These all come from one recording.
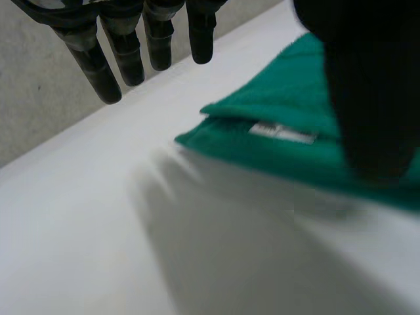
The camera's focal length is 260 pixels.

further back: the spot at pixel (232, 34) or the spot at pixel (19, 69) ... The spot at pixel (232, 34).
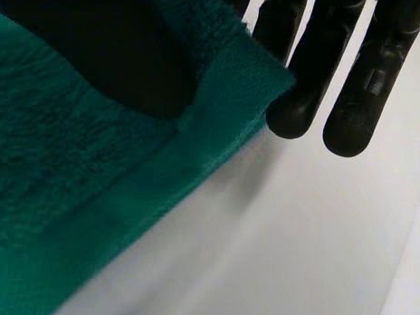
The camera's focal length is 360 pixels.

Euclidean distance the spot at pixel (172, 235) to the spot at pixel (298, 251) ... 77 millimeters.
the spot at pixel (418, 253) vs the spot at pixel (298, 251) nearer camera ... The spot at pixel (298, 251).
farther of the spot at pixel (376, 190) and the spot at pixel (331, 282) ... The spot at pixel (376, 190).
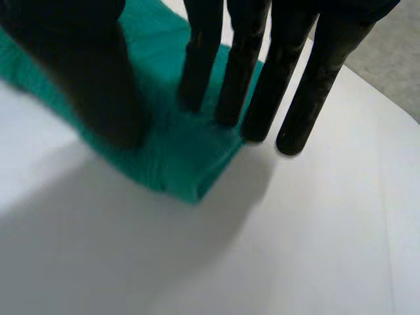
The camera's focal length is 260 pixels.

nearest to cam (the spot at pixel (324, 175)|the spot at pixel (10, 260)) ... The spot at pixel (10, 260).
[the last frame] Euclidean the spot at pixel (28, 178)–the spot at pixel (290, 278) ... 137 millimeters.
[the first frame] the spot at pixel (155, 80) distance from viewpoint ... 592 millimeters.
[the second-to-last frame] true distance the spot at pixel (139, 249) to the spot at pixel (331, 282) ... 117 millimeters.
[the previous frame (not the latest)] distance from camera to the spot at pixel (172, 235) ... 152 millimeters.
